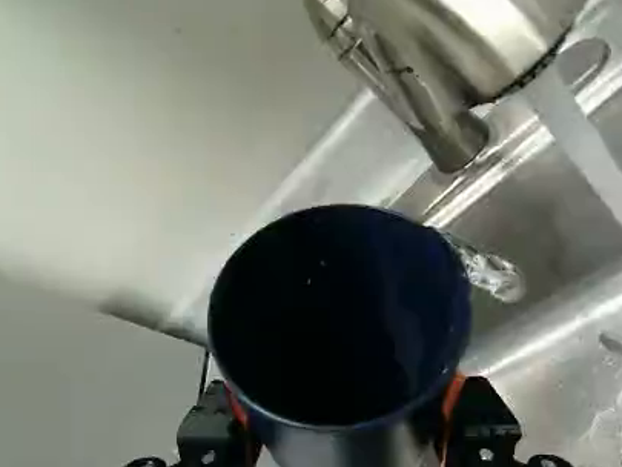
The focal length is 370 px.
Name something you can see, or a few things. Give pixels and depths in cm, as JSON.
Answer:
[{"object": "dark blue cup", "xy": [352, 452], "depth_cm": 8.7}]

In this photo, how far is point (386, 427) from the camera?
0.08m

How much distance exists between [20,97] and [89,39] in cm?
10.5

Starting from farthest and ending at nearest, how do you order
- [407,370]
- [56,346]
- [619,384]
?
[56,346] > [619,384] > [407,370]

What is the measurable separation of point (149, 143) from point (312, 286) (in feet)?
1.27

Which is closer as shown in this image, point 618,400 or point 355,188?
point 618,400

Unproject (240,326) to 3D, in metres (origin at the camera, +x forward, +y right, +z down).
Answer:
(0.124, -0.024, 0.032)

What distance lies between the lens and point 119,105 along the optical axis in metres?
0.44

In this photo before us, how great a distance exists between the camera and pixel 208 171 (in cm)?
48.7

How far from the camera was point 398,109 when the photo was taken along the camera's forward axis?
31.6cm

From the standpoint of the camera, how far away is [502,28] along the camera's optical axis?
0.11 m

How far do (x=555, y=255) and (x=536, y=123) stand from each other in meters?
0.14

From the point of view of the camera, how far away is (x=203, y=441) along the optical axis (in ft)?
0.37

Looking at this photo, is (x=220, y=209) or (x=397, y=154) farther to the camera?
(x=220, y=209)

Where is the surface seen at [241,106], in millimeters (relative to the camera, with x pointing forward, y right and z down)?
(443, -74, -135)

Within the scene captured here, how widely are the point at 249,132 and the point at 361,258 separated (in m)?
0.35

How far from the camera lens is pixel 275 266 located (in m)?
0.14

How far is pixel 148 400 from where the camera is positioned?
48.5cm
